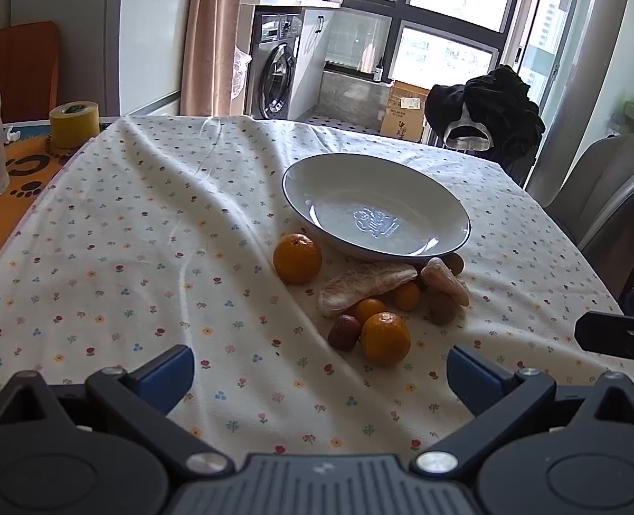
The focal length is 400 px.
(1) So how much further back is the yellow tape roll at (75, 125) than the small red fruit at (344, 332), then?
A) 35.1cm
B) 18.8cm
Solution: B)
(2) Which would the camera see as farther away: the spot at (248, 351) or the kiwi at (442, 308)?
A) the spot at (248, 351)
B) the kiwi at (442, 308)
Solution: B)
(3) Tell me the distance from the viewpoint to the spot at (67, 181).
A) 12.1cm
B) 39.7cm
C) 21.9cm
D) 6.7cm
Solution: B)
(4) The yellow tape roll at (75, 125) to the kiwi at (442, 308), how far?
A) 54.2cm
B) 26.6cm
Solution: A)
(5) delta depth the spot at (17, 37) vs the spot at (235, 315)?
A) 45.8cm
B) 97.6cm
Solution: A)
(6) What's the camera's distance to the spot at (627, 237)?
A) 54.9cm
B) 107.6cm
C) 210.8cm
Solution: B)
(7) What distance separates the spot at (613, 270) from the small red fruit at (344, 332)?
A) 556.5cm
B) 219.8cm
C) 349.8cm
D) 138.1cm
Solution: D)
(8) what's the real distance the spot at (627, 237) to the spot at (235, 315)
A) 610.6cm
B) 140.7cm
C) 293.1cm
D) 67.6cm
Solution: B)
